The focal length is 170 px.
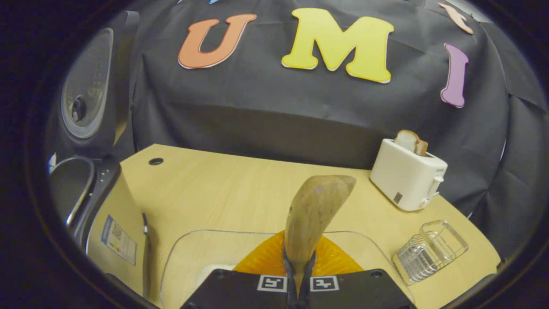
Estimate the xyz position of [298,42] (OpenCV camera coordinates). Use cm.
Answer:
(6.7, -44.3, 48.3)

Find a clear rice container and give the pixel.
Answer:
[255,233]

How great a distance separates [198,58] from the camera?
574 millimetres

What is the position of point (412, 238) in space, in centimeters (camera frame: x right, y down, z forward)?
(20.8, 14.2, 17.4)

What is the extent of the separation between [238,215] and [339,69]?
555 millimetres

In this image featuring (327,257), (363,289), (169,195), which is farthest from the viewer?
(169,195)

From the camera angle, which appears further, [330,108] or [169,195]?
[330,108]

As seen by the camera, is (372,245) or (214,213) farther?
(214,213)

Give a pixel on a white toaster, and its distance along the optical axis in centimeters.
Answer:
(408, 181), 33.5 centimeters

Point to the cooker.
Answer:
(93, 210)

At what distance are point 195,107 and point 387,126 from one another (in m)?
0.716

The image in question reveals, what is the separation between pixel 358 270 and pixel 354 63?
606 mm

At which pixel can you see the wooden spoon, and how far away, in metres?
[316,215], 0.087 metres

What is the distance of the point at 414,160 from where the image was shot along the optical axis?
1.071 ft

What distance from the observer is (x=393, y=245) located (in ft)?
0.763

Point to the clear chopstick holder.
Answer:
[430,250]

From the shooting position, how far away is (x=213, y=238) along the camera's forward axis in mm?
250

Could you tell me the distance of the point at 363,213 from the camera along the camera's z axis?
34.3 cm

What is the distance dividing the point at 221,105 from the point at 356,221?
59.6 centimetres

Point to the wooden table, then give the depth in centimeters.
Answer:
(212,189), 40.0 centimeters

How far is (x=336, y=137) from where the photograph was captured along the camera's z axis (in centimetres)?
55.7

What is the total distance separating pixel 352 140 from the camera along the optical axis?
0.548 m

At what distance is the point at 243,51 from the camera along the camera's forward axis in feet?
1.761
